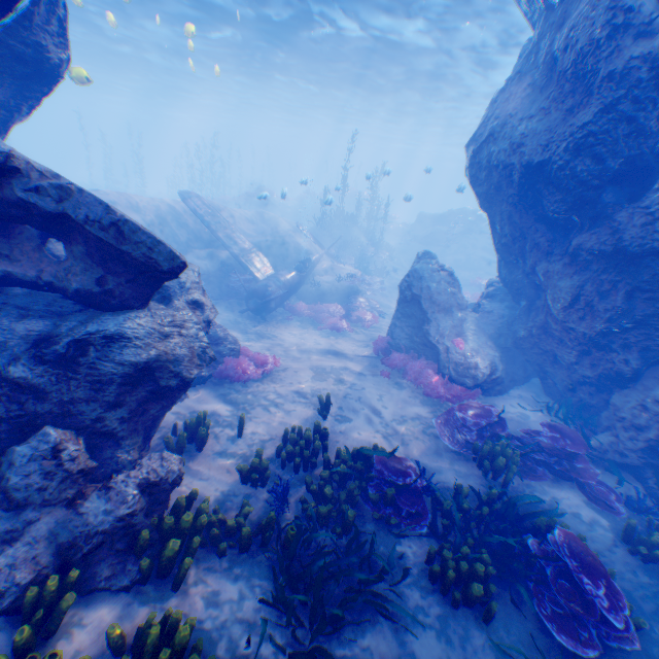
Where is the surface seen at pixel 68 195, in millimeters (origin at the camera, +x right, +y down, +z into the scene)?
(-3438, -1770, 4340)

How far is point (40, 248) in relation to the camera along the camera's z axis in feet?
17.5

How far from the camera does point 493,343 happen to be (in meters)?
10.8

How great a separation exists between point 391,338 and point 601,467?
6.63 metres

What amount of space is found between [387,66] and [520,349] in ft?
71.4

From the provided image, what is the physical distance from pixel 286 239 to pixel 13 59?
1419cm

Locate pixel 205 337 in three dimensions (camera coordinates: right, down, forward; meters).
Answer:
(-2.45, 0.15, 6.50)

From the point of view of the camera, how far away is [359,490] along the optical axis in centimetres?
602

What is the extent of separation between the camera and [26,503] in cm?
380

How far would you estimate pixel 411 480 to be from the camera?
19.0 ft

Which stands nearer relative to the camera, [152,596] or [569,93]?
[152,596]

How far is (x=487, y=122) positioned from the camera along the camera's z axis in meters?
9.77

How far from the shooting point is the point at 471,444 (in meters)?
7.80

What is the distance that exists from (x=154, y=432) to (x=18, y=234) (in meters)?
3.88

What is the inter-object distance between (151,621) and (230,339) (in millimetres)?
6998

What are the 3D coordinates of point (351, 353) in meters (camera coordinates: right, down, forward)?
(0.83, 0.91, 12.41)

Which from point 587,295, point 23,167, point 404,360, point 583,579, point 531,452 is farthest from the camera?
point 404,360

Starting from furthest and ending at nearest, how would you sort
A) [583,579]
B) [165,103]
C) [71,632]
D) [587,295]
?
[165,103], [587,295], [583,579], [71,632]

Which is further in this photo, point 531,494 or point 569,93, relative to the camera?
point 569,93

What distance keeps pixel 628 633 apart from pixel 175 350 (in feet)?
24.9

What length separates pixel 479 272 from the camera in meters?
26.4

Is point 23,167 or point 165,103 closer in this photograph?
point 23,167

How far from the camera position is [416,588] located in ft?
16.5
